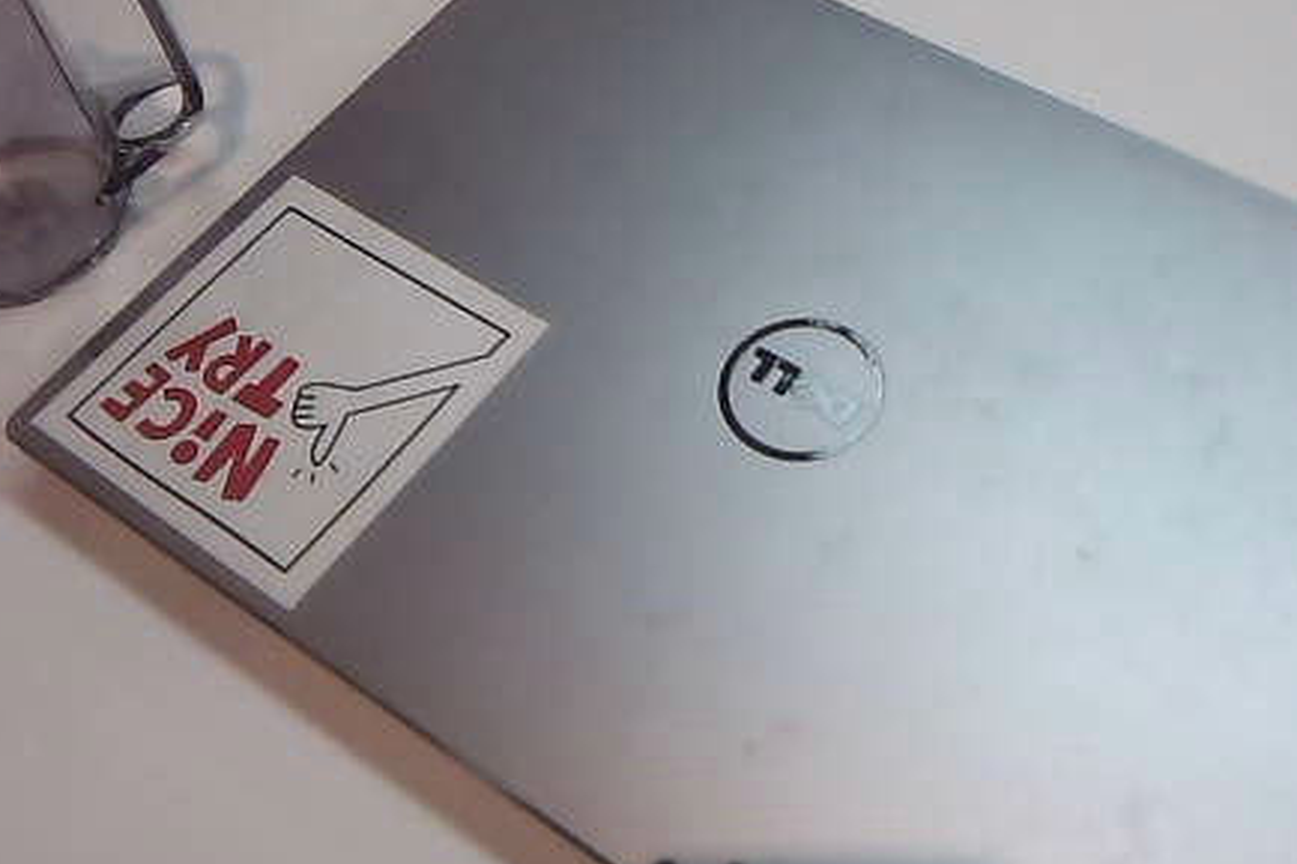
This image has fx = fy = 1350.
To tow the white-and-red sticker at pixel 318,354 closer to the centre of the photo, which side of it should the rope be tied to, right or left?
Answer: Right.
Would shoving the silver laptop at pixel 856,473 leftward bring it closer to the middle of the picture?
Answer: Yes.
If the silver laptop at pixel 856,473 were knocked straight sideways toward the farther of the photo's left and right edges, which edge would it head for, right or left?
Answer: Left.
